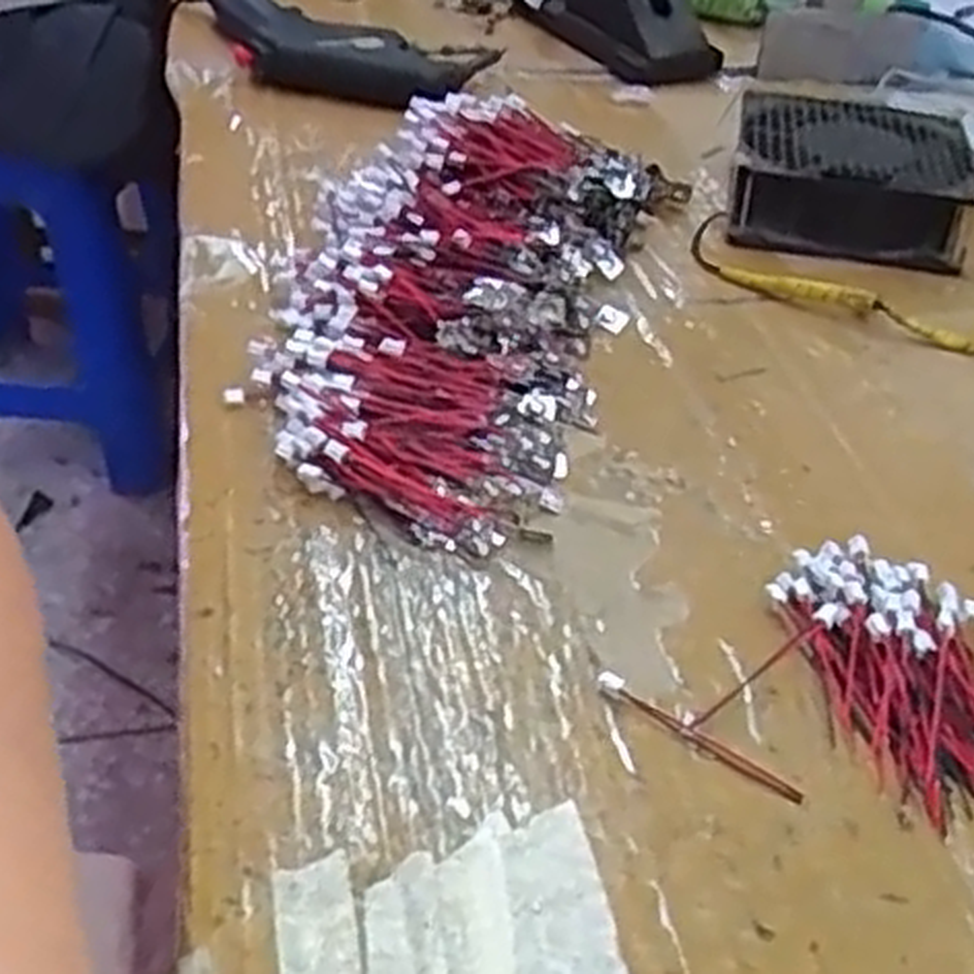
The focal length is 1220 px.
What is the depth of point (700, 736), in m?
0.328
